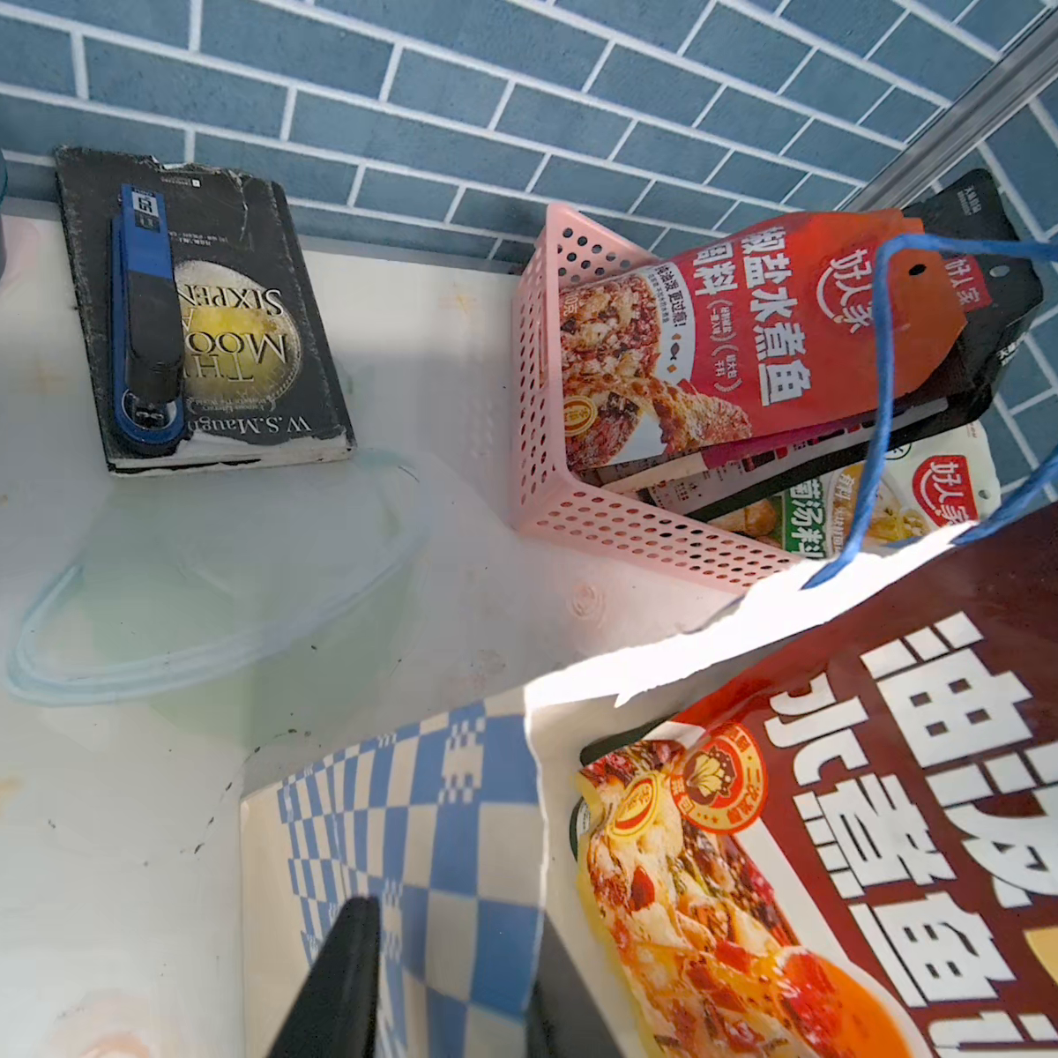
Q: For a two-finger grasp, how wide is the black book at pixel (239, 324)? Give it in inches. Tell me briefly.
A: It measures about 5.9 inches.
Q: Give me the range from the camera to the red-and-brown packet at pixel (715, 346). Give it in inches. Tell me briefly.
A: 16.3 inches, roughly.
